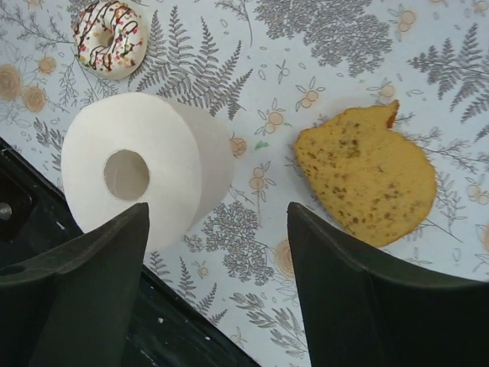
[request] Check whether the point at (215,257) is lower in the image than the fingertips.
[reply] yes
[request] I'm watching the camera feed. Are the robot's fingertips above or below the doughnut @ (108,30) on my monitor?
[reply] below
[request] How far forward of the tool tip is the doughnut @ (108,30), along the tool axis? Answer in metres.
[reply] 0.211
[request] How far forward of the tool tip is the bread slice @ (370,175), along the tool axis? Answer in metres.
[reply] 0.081
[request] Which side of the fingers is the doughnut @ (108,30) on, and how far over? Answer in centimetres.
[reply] 10.3 left
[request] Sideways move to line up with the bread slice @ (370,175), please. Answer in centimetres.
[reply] 11.8 right
